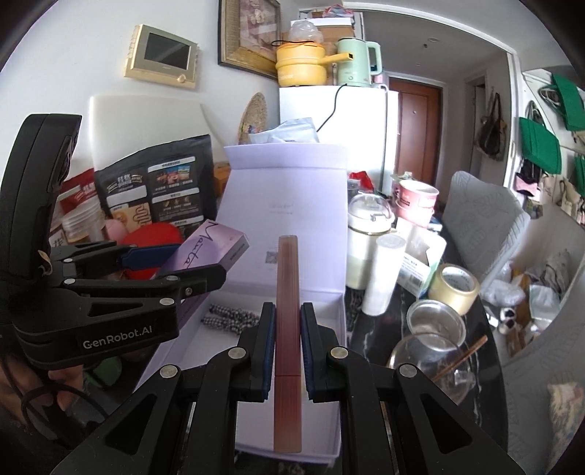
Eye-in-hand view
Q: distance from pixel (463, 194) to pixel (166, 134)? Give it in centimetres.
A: around 89.3 centimetres
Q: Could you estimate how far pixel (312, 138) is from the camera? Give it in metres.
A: around 0.500 metres
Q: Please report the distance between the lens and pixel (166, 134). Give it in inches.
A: around 17.0 inches
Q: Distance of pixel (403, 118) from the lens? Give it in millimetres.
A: around 2757 millimetres
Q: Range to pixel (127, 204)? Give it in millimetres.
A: around 316 millimetres
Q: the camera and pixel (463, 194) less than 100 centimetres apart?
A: yes
